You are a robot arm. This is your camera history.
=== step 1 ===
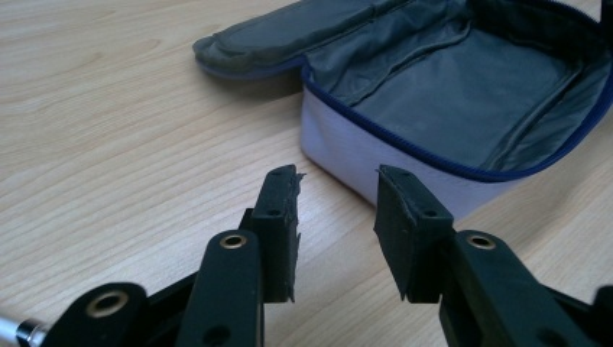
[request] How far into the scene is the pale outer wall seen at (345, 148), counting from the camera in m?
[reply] about 0.148 m
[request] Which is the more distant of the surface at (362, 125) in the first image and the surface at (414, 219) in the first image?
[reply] the surface at (362, 125) in the first image
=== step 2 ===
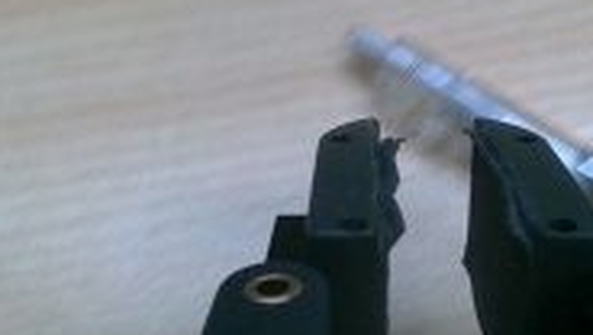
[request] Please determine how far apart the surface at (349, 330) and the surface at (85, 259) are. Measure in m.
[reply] about 0.074 m
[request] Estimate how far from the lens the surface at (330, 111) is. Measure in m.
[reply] about 0.148 m
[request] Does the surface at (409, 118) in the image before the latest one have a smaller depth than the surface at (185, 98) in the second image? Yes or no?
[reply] no
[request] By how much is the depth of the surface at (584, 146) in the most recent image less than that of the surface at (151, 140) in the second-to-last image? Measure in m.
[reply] 0.041 m
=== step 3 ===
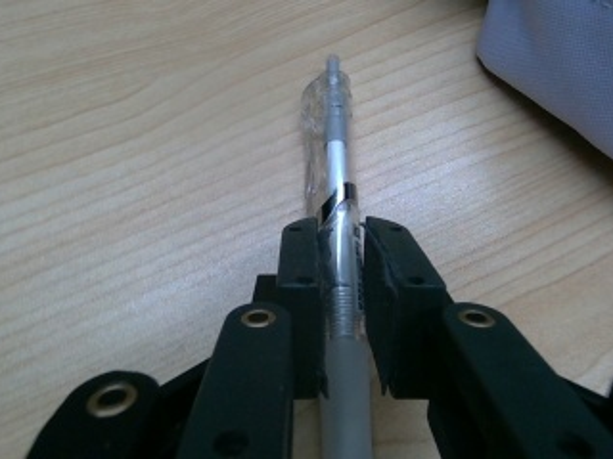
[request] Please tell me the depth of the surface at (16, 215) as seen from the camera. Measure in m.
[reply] about 0.126 m
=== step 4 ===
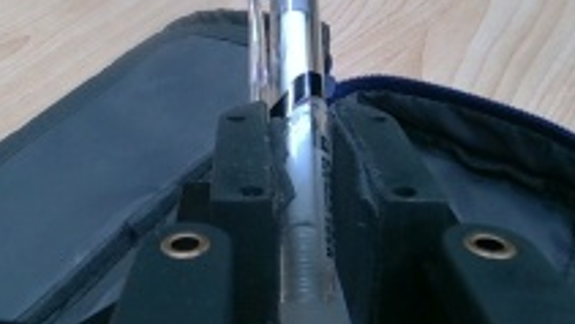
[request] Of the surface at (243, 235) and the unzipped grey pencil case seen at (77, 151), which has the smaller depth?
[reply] the surface at (243, 235)
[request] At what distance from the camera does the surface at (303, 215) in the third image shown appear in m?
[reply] about 0.115 m
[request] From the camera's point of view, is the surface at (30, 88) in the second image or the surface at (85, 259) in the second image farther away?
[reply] the surface at (30, 88) in the second image
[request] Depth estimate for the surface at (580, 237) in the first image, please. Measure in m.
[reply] about 0.159 m
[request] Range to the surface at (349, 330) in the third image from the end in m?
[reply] about 0.075 m
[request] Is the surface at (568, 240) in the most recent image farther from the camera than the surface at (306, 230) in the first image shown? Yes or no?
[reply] yes
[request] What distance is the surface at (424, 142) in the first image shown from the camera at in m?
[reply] about 0.187 m
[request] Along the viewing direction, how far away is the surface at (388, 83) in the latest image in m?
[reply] about 0.233 m
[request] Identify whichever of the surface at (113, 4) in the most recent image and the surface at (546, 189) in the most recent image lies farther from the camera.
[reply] the surface at (113, 4) in the most recent image
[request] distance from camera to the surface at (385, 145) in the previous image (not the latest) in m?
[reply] about 0.134 m
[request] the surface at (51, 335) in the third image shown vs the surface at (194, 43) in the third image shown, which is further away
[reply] the surface at (194, 43) in the third image shown
